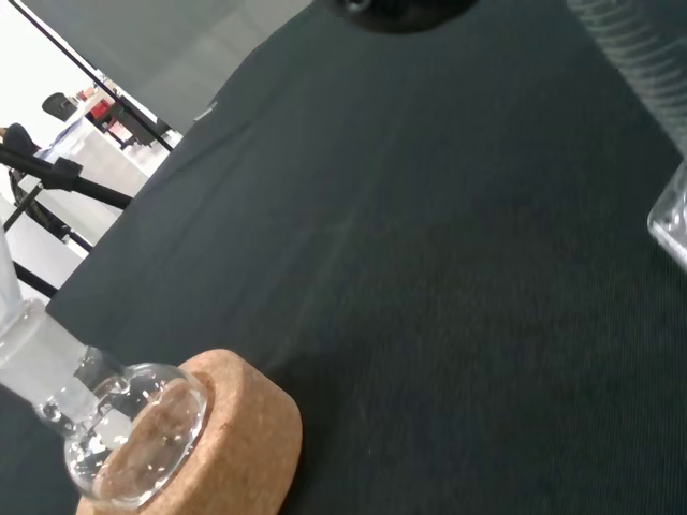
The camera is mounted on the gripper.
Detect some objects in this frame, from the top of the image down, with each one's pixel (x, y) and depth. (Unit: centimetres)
- black office chair: [58, 105], 530.0 cm
- black metal stand: [64, 174], 79.1 cm
- black plastic part: [63, 175], 79.1 cm
- cork ring stand: [244, 460], 20.0 cm

